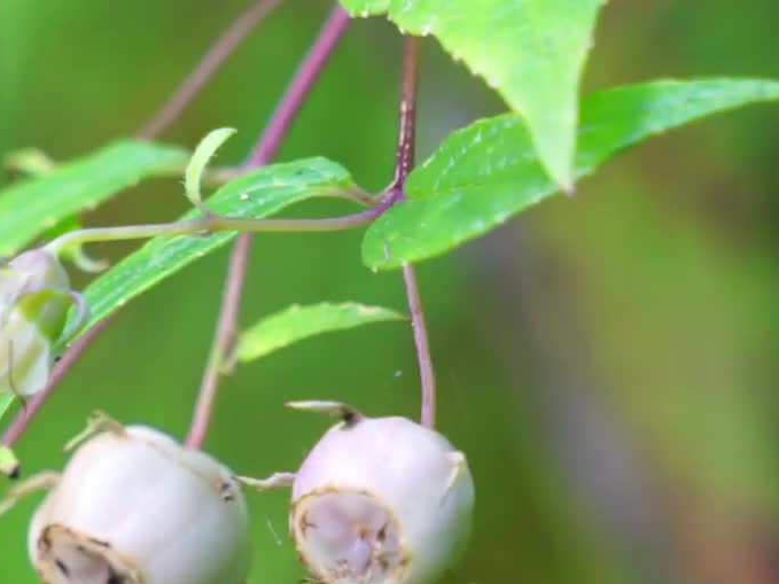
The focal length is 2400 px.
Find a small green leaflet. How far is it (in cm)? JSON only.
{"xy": [515, 176], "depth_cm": 11.7}
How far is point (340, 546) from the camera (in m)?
0.12
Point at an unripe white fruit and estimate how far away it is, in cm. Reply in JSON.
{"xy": [141, 534], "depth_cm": 12.8}
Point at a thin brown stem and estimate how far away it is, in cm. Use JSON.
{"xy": [407, 270], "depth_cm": 12.7}
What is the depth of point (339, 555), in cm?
12.3
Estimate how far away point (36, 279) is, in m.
0.12
